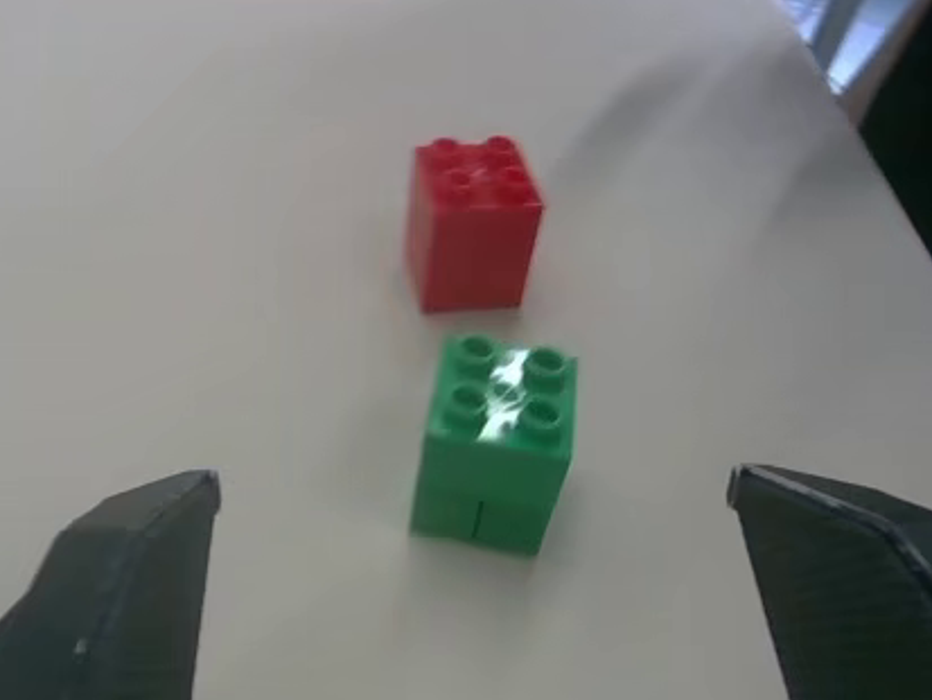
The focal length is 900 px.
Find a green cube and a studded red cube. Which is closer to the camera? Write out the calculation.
Green cube: pixel (502, 407), depth: about 18.4 cm
Studded red cube: pixel (477, 204), depth: about 22.8 cm
Depths: 18.4 < 22.8
Answer: green cube
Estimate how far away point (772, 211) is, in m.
0.293
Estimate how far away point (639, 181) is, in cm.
30.0
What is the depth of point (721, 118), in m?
0.330
